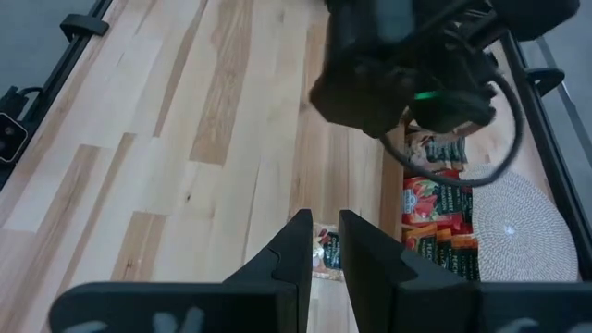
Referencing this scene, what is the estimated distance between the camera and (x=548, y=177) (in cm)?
46.3

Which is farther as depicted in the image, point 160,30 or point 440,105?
point 160,30

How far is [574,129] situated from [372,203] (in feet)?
7.46

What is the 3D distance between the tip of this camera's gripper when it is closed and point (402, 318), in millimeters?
54

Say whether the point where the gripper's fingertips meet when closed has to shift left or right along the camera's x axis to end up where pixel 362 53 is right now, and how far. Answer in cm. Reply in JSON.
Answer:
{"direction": "right", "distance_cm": 2.6}

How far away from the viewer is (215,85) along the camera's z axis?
1.438 feet

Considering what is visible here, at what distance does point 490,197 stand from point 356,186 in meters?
0.20

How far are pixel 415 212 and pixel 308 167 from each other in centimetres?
14.4

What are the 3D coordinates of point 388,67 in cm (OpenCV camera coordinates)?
(5.3, -5.9, 17.3)

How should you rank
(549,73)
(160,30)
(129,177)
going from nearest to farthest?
(129,177)
(160,30)
(549,73)

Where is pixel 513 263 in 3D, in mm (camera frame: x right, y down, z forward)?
(279, 121, 384)

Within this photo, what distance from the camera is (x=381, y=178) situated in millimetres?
412

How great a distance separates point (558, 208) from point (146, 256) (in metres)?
0.56

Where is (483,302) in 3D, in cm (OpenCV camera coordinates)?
(2.3, 1.6, 3.6)

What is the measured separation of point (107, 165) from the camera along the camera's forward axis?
0.36 m

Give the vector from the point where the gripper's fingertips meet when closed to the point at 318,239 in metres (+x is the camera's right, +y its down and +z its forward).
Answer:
(0.015, 0.065, 0.250)

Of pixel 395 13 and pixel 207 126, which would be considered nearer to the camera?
pixel 395 13

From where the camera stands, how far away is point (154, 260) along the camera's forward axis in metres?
0.32

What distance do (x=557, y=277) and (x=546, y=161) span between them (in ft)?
0.60

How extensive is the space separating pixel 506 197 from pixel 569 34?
2.94 m

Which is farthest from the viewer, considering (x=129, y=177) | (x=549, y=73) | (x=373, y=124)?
(x=549, y=73)

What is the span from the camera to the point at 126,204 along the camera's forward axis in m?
0.34

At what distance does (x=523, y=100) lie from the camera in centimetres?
53.4

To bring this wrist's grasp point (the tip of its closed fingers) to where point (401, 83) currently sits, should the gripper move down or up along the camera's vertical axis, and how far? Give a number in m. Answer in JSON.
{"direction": "up", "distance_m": 0.069}

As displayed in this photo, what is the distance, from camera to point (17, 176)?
33.4cm

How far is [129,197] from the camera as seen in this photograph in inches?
13.61

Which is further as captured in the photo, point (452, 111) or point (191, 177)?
point (191, 177)
